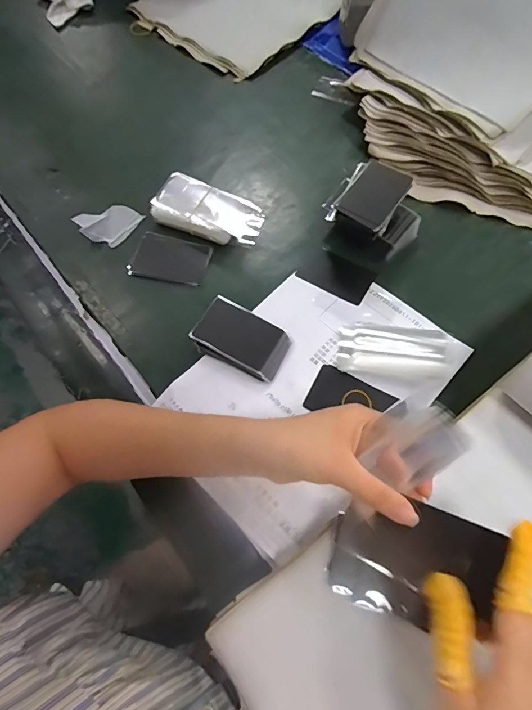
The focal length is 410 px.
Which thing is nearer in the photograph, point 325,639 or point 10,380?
point 325,639

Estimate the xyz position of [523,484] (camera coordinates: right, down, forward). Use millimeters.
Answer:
(219, 110, 348)

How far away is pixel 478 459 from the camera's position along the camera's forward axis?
0.357 m

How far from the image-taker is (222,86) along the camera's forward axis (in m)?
0.625

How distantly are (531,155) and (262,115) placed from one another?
361mm

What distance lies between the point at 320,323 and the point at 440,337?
0.130 m

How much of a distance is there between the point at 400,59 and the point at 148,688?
79.5 cm

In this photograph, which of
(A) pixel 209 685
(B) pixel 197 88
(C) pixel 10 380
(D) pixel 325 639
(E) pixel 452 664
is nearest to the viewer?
(E) pixel 452 664

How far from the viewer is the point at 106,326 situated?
0.451 metres

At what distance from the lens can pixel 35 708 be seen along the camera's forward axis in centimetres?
23.1

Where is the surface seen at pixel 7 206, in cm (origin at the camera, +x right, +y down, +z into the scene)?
(-34.2, -19.7, 54.1)

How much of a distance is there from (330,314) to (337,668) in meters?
0.320

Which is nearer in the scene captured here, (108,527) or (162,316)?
(162,316)

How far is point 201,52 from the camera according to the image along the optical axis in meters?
0.670

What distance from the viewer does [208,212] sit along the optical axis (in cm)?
49.1

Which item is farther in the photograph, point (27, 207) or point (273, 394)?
point (27, 207)

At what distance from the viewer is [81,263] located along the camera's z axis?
494 mm

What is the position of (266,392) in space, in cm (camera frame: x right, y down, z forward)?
(0.0, 3.9, 42.3)

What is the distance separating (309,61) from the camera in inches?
25.56

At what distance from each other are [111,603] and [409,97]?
2.400ft

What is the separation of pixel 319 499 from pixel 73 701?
8.75 inches

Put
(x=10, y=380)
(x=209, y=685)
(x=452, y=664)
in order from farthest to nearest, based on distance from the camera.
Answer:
(x=10, y=380) → (x=209, y=685) → (x=452, y=664)

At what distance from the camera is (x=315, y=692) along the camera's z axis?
0.299 metres
